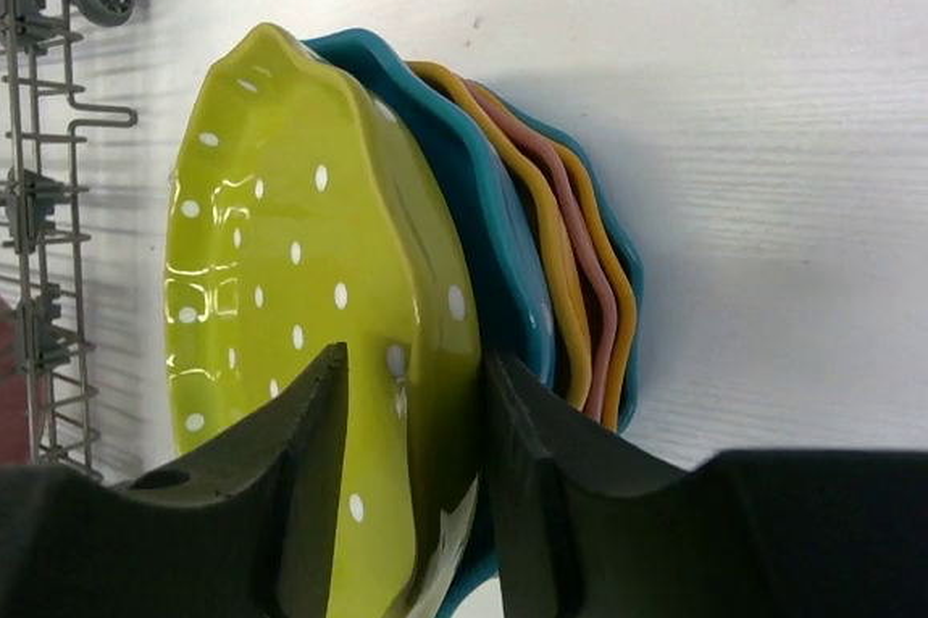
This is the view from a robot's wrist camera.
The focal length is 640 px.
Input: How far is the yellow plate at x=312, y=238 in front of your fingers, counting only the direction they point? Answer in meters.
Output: Close to 0.052 meters.
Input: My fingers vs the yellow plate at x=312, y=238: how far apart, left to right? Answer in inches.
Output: It's 1.2 inches to the left.
